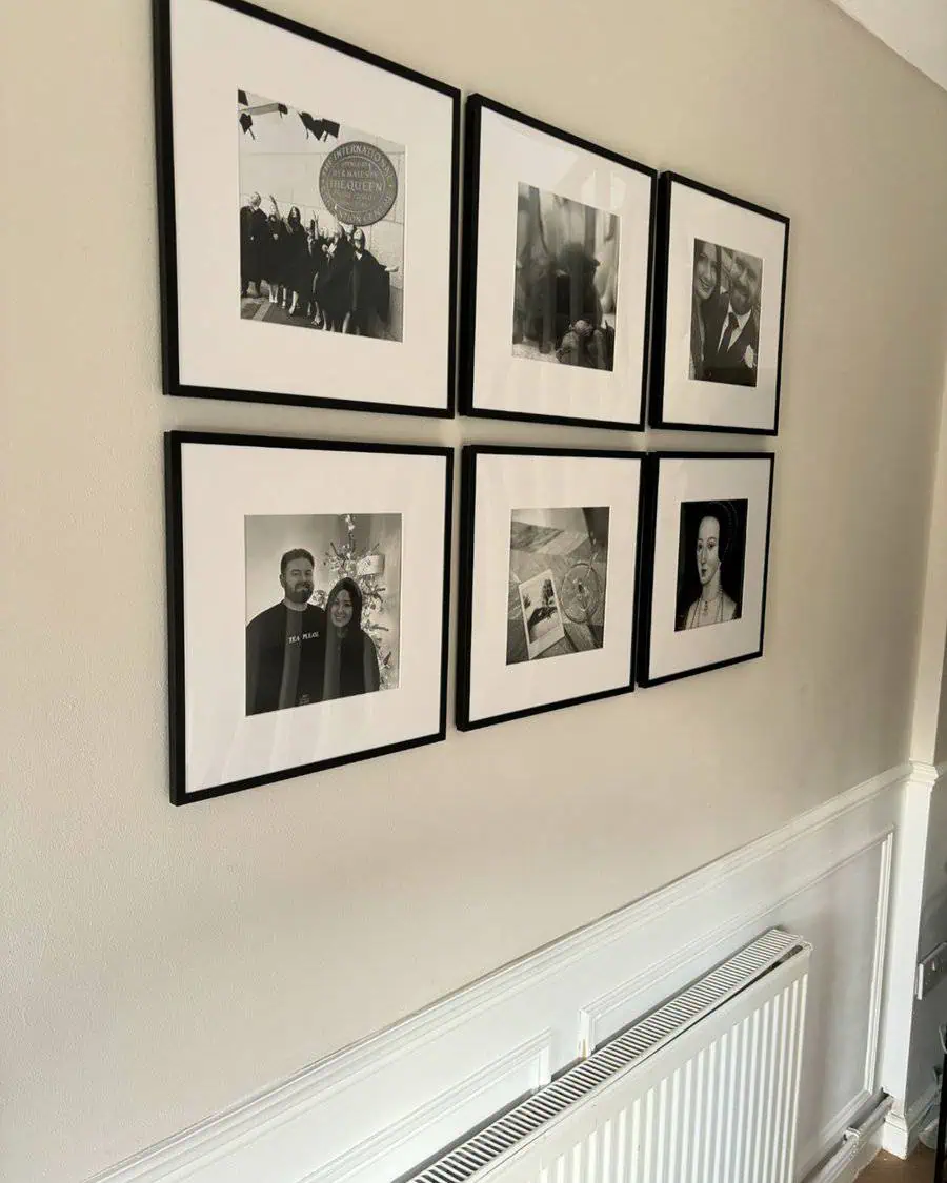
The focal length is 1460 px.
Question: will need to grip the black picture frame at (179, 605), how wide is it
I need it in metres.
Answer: Roughly 0.505 m.

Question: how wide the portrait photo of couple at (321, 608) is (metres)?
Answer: Roughly 0.297 m.

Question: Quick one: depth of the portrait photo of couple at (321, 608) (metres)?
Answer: Roughly 2.229 m.

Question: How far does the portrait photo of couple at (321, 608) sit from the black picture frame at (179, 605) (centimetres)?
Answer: Roughly 25.0 cm.

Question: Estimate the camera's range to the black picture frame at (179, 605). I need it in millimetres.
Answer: Roughly 2059 mm.

